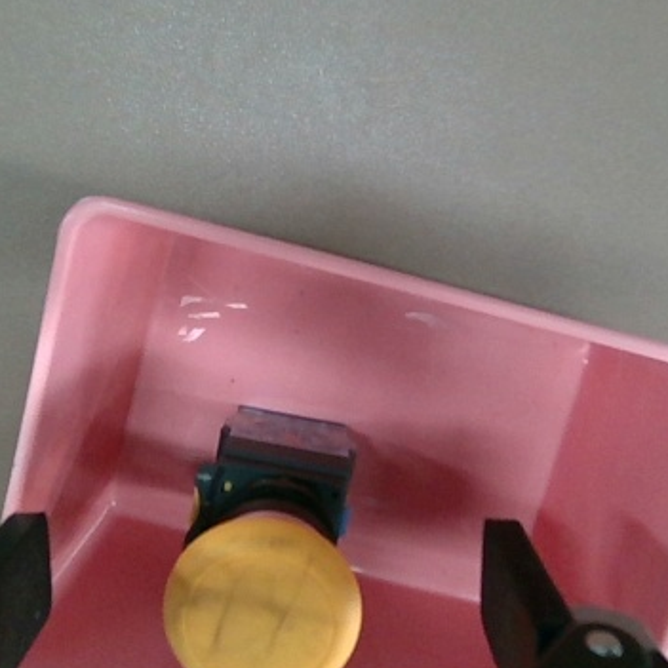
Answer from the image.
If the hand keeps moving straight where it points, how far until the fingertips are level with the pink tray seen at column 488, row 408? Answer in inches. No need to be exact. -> 2 in.
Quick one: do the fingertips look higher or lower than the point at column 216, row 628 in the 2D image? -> Higher.
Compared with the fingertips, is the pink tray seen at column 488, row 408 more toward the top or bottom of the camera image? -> Top.
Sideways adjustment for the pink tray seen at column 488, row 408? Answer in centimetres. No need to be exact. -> Right by 6 cm.
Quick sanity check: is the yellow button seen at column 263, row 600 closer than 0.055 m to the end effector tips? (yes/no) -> Yes.
